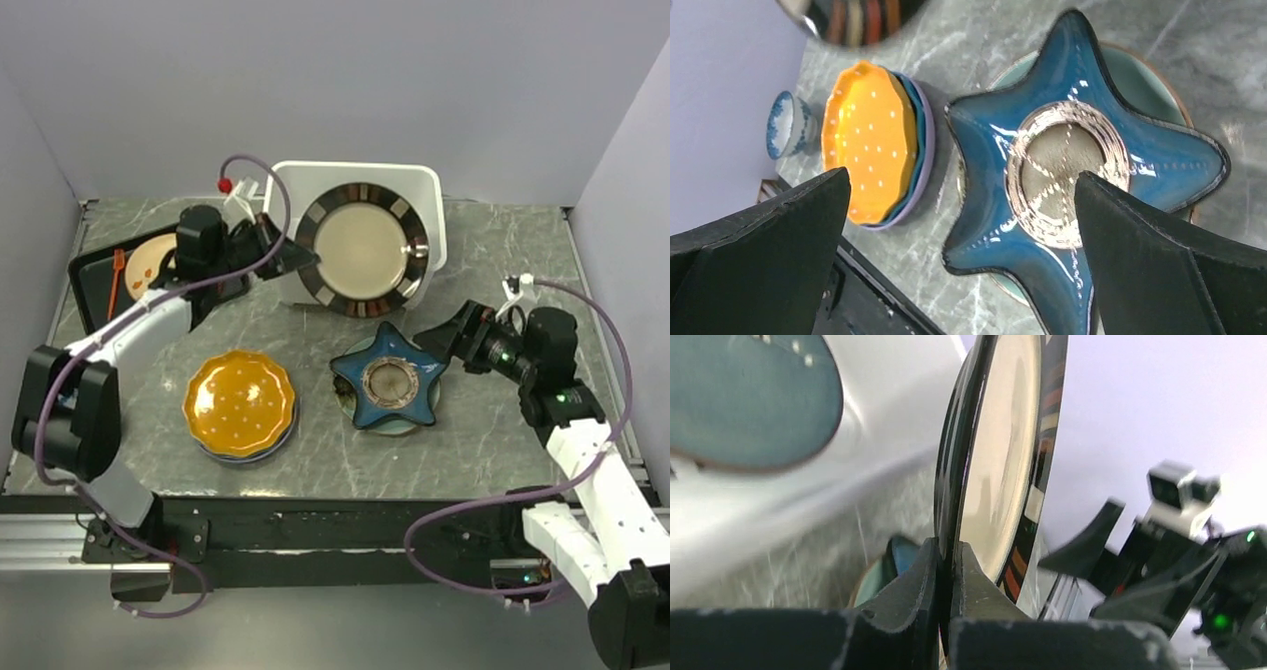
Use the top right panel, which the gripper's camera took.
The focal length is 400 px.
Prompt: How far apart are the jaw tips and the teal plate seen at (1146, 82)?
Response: Approximately 6.2 inches.

